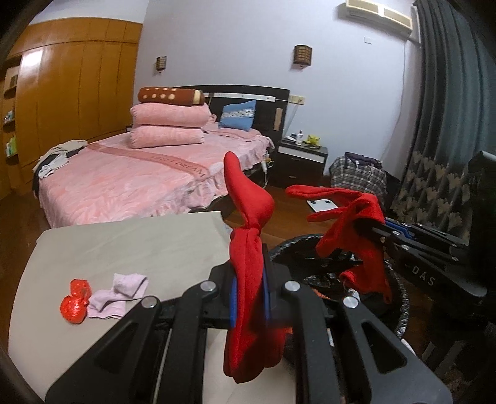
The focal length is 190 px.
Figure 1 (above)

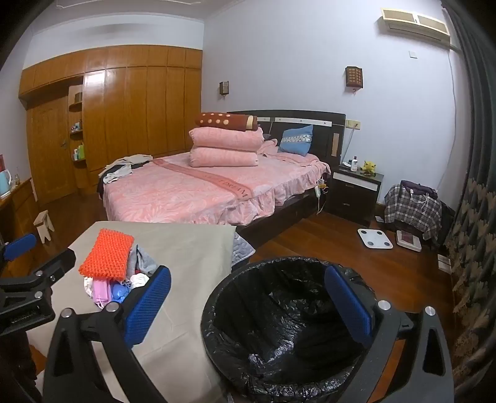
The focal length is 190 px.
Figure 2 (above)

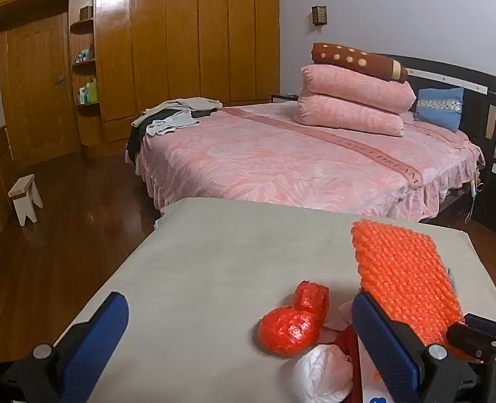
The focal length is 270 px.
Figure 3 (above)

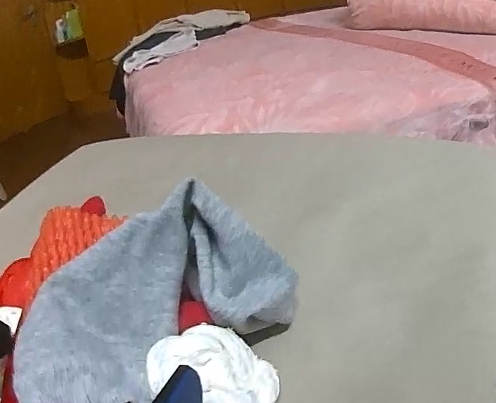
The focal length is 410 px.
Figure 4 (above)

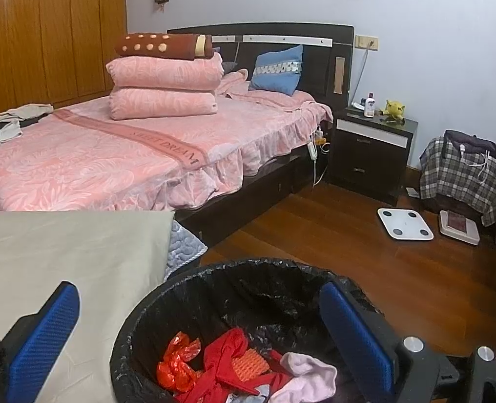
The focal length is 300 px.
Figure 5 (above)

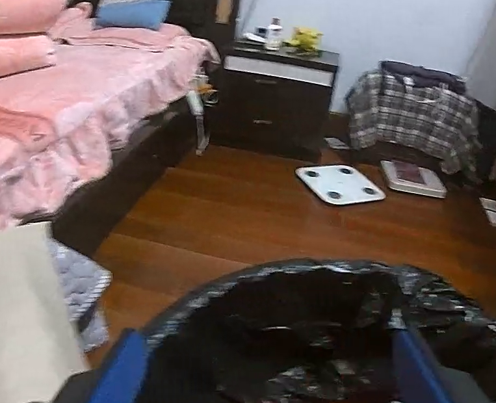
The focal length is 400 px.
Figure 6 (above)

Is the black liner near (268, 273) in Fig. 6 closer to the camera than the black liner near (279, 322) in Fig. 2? yes
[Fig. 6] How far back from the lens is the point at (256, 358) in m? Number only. 0.36
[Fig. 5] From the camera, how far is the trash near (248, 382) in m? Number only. 0.37
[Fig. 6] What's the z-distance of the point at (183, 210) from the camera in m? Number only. 1.37
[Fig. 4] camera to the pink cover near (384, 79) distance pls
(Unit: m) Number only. 0.76
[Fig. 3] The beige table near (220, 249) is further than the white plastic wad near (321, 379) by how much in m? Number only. 0.22
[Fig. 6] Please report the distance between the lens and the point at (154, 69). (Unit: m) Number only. 1.35
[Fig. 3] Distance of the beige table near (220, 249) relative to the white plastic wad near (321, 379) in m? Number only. 0.25
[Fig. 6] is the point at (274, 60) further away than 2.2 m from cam no
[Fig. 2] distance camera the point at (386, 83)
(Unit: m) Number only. 1.23
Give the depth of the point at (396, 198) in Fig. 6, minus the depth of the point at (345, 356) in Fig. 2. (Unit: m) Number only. 1.33
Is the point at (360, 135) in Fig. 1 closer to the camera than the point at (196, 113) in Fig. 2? yes
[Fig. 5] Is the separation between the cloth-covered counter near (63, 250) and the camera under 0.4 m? no
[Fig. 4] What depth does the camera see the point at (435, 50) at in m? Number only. 0.93
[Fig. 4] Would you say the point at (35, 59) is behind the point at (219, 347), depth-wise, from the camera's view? yes
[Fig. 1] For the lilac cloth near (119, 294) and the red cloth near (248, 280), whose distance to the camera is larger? lilac cloth
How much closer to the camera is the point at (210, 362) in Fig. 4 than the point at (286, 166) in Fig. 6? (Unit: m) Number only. 1.59
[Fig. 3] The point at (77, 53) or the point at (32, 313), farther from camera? point at (77, 53)
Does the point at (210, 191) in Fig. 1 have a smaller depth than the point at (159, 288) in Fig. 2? no
